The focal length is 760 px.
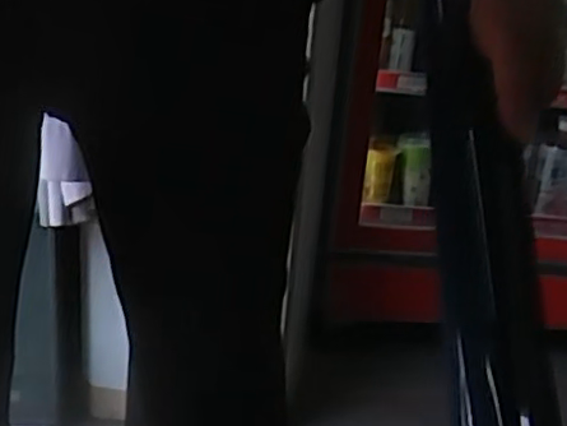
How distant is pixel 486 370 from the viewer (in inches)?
13.49

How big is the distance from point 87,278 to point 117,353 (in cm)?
12.8

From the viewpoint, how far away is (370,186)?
1577mm

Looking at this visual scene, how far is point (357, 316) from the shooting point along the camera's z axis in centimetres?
143.9

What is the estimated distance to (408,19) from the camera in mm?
1596

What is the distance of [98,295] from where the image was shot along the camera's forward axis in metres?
1.198

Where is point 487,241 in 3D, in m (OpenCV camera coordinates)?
(0.103, 0.015, 0.381)

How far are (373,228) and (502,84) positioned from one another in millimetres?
1098

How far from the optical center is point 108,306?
3.916ft

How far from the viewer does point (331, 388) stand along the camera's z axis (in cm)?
136.0

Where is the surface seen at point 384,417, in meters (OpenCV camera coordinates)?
(0.170, 0.345, 1.244)

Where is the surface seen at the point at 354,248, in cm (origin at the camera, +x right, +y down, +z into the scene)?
(14.4, 7.4, 151.2)

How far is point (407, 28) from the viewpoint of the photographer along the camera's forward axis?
5.204 feet

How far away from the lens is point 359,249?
1.506m
